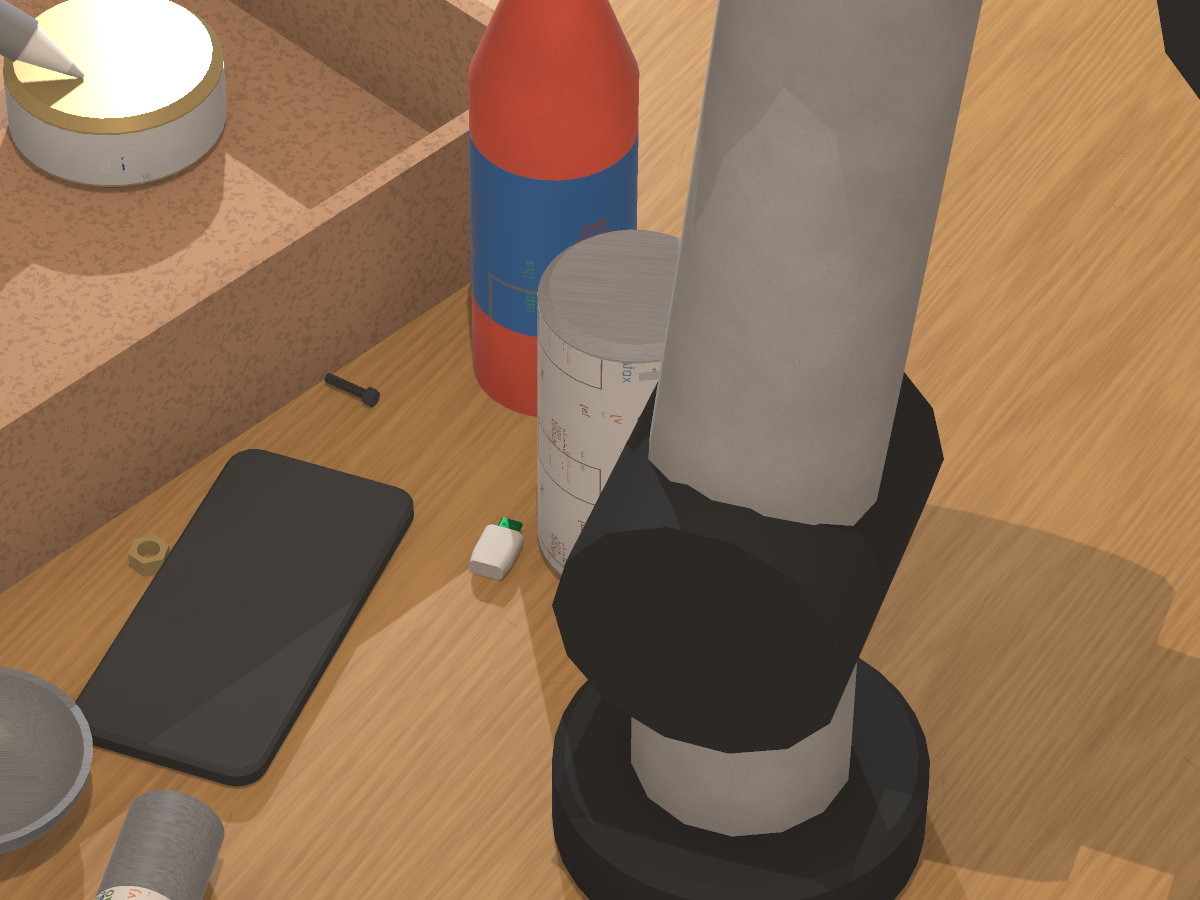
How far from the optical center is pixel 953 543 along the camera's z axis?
164.0 cm

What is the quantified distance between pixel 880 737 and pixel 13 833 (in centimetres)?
28.8

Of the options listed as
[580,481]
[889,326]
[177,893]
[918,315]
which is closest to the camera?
[889,326]

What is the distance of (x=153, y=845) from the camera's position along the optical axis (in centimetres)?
149.1

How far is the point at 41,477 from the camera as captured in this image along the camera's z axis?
5.252 ft

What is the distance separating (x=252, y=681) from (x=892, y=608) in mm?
227

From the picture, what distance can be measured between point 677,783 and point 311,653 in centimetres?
16.4

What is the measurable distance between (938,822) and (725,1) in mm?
373

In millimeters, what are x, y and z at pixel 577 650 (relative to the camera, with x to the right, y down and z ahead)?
(-7, 63, 1434)

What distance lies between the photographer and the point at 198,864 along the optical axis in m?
1.50

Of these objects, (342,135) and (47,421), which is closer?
(47,421)

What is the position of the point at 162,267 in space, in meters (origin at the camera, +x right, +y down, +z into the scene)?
(-0.165, -0.069, 1.737)

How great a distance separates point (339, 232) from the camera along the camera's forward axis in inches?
65.27

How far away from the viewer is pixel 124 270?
1736mm

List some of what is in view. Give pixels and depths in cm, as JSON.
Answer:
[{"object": "can", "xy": [122, 94], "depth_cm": 175.6}, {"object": "plug", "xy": [497, 549], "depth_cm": 162.5}]

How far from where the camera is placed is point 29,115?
5.759 feet

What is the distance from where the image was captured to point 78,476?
63.64 inches

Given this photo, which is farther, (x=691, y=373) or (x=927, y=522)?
(x=927, y=522)
